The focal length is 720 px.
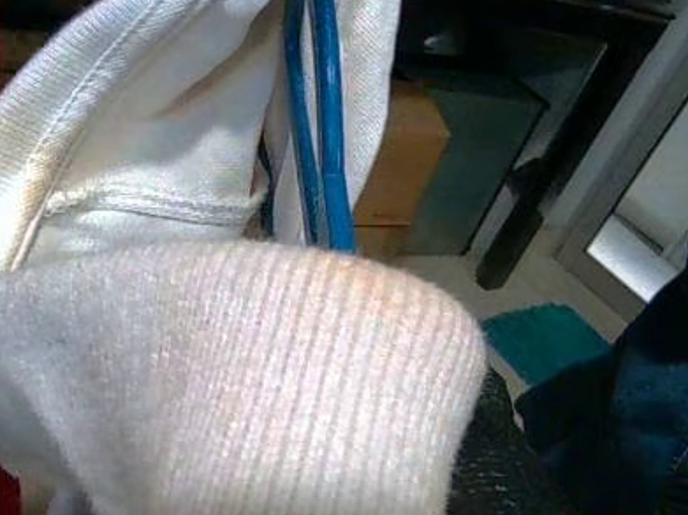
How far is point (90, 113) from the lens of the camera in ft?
0.423

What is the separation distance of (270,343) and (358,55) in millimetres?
95

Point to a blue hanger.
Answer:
[321,74]

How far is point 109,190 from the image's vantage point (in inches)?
5.50

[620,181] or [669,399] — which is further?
[620,181]

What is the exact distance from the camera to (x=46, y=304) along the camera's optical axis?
0.063 m

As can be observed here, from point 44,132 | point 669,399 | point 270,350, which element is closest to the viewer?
point 270,350

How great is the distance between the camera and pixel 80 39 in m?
0.121

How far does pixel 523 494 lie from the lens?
0.061 m

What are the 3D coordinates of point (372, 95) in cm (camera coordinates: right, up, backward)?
(0.5, 3.1, -14.2)

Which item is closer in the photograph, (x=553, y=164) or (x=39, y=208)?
(x=39, y=208)

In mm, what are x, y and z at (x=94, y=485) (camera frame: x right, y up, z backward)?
(-22, -20, -60)

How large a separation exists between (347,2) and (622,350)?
0.351 meters

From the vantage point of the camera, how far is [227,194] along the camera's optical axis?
152 millimetres

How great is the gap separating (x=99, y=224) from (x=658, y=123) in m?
1.506

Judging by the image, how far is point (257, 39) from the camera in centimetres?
13.9

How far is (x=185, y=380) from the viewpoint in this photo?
0.056m

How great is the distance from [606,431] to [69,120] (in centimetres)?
36.2
